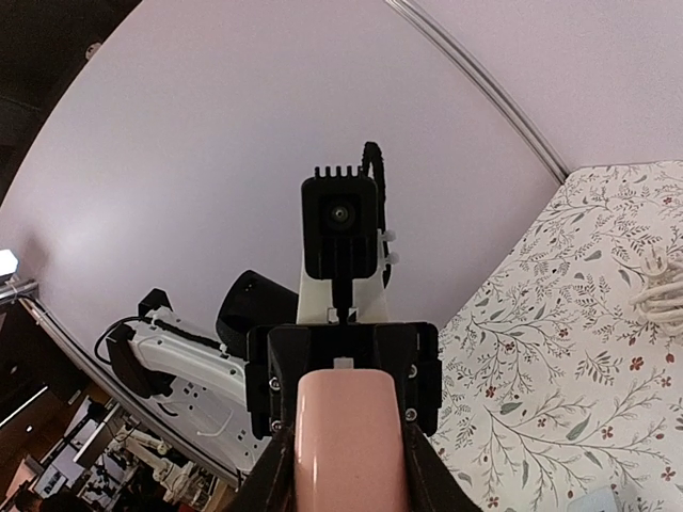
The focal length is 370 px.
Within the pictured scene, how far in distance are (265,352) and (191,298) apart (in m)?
0.55

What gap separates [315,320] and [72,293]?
73.9 cm

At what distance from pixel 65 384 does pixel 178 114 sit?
2.446ft

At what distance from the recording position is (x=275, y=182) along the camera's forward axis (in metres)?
0.66

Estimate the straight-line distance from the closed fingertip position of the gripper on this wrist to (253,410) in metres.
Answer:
0.11

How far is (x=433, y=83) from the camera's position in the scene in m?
0.65

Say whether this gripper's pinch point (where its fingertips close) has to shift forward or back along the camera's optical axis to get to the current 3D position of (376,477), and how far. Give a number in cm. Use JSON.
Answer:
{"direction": "back", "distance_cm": 2.4}

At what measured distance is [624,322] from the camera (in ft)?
1.08

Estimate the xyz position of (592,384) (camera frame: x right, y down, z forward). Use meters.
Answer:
(0.272, 0.142, 0.315)

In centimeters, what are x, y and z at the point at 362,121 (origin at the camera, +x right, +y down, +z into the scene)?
(3.6, -24.8, 65.2)

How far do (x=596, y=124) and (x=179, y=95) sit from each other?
0.77 m

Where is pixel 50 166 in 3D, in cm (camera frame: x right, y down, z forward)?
(-63.8, -19.0, 60.2)

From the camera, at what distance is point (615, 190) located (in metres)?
0.49

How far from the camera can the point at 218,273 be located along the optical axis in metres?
0.67

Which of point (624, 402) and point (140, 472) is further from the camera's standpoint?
point (140, 472)

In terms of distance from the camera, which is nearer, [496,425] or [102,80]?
[496,425]

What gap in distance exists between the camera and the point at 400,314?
28.08 inches

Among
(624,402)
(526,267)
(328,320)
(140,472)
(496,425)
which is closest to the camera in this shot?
(328,320)

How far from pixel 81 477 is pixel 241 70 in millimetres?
3838

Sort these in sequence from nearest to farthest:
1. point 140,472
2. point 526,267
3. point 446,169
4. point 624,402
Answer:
1. point 624,402
2. point 526,267
3. point 446,169
4. point 140,472

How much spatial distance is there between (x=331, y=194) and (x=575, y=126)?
0.61m

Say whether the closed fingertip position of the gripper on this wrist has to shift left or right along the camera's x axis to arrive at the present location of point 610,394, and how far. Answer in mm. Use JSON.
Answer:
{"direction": "right", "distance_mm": 275}

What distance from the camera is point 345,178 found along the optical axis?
164mm

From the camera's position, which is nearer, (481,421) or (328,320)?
(328,320)

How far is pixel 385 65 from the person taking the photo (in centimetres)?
64.0

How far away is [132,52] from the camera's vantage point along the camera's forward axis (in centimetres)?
58.6

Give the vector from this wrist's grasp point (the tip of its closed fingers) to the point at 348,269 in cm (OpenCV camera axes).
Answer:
(0.1, -4.5, 8.1)
